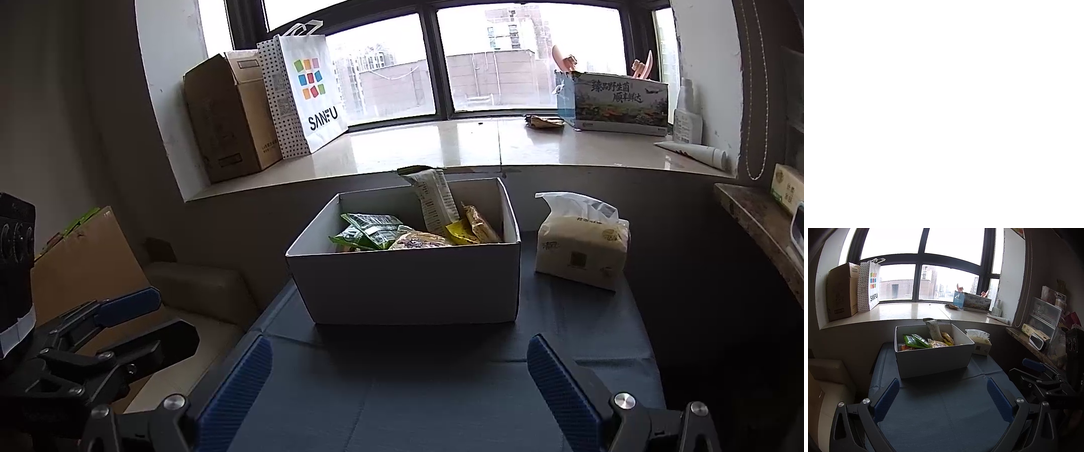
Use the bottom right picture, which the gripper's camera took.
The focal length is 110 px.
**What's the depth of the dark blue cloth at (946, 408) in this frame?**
~28.0 centimeters

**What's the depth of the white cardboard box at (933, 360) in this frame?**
~36.3 centimeters

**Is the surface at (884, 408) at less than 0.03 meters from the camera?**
No

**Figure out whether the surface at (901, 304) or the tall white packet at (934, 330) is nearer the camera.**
The tall white packet at (934, 330)

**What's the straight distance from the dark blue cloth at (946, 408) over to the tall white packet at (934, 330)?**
~32.7 centimeters

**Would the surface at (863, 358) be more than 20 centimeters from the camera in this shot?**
Yes

